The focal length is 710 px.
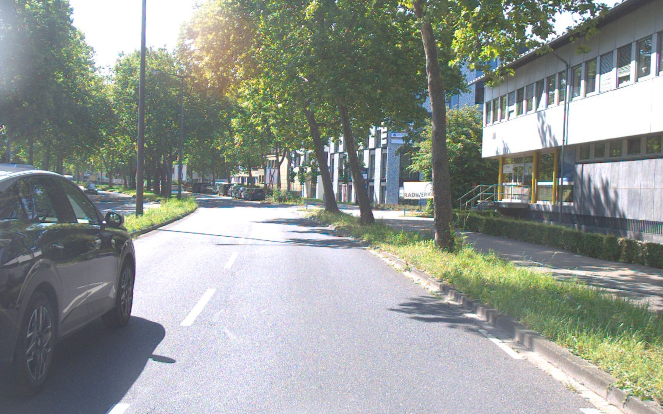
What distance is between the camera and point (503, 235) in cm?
2760

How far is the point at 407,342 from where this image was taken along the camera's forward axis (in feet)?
25.1

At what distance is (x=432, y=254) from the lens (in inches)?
586

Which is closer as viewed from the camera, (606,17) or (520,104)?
(606,17)

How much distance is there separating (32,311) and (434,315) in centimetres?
559

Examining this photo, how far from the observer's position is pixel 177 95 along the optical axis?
77392 mm

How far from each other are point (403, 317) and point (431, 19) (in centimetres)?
612

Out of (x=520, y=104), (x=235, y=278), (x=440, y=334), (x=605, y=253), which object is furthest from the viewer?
(x=520, y=104)

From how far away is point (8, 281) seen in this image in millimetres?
4581

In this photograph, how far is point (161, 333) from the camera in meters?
7.61

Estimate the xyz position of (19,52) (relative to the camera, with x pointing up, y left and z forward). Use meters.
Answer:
(8.89, 18.78, 42.34)

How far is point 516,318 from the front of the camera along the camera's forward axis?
8502 millimetres

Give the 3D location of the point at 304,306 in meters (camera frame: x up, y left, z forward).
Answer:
(-1.31, 0.37, 9.74)

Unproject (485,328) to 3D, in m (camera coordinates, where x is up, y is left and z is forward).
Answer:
(-1.38, -1.83, 8.46)

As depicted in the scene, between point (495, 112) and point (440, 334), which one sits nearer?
point (440, 334)

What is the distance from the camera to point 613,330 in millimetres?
7546

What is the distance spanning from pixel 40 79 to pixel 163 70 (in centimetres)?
2181

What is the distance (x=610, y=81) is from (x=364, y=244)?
14.4 m

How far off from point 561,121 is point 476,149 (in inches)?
715

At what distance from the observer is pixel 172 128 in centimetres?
6883

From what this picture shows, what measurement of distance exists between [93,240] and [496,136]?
129 feet

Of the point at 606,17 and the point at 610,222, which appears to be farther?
the point at 610,222

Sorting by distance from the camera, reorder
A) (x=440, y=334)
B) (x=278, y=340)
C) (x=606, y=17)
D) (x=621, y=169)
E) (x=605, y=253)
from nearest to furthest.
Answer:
1. (x=278, y=340)
2. (x=440, y=334)
3. (x=606, y=17)
4. (x=605, y=253)
5. (x=621, y=169)
